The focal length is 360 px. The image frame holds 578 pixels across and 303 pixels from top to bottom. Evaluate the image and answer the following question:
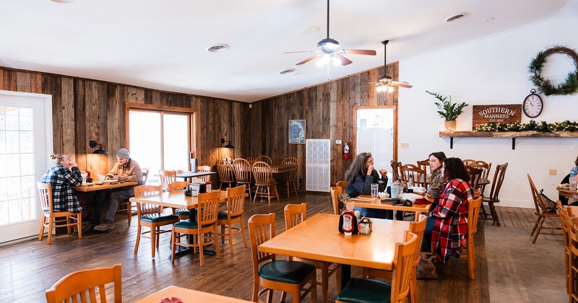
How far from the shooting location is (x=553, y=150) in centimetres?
711

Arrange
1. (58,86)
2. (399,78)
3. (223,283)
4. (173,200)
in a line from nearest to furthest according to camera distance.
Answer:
(223,283), (173,200), (58,86), (399,78)

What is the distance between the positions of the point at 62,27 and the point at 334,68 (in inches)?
205

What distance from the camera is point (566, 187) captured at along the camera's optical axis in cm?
472

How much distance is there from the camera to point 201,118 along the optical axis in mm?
8281

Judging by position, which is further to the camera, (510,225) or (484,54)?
(484,54)

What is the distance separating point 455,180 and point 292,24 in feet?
9.02

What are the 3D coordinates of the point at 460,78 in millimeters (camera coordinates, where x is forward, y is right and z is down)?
(7777, 3683, -1574)

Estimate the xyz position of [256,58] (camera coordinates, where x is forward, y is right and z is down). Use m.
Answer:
(5.94, -0.54, -1.53)

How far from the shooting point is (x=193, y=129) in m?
8.10

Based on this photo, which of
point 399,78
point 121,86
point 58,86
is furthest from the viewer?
point 399,78

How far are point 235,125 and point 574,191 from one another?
7122 mm

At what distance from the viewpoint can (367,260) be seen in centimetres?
206

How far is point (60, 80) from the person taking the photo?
5.43 metres

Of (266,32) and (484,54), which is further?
(484,54)

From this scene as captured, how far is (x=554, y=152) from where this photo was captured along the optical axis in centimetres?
711

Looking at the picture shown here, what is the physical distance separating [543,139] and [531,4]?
9.02 feet

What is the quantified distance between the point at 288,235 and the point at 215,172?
6.23 m

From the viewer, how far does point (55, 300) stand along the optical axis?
1426 mm

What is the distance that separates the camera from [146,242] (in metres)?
4.89

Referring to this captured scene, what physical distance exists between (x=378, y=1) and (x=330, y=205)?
433 centimetres

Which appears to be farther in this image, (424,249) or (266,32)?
(266,32)

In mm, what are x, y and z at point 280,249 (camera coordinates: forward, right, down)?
(2291, -53, 619)
